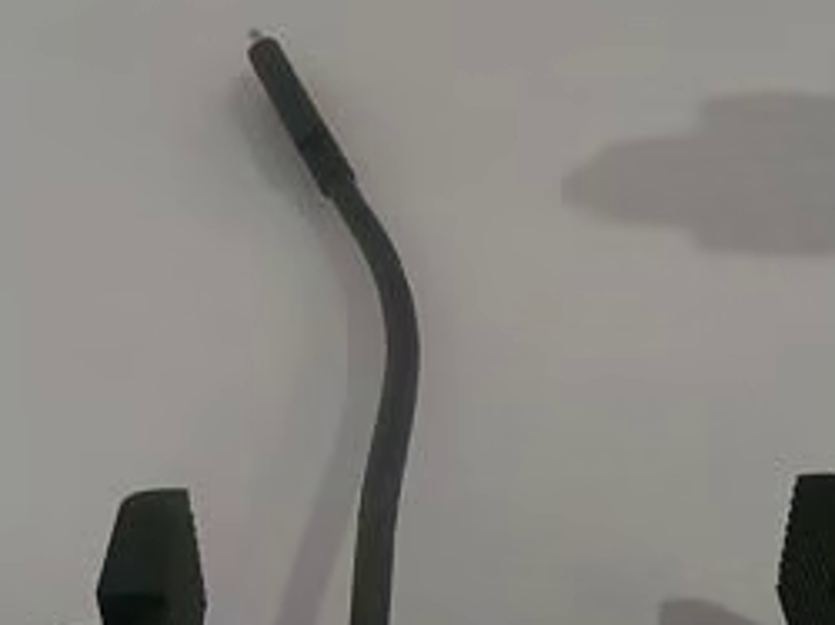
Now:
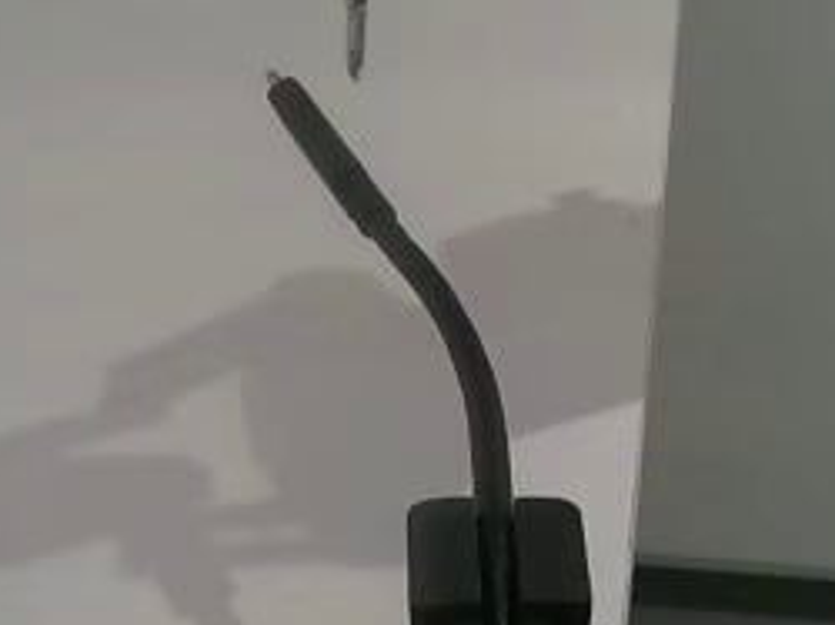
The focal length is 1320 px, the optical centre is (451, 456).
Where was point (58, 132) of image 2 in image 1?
out of view
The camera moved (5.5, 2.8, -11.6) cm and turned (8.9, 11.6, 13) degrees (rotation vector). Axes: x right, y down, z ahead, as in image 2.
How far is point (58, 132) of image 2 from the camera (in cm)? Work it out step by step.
In image 1: out of view, so can't triangulate
Estimated depth ≈ 42.8 cm
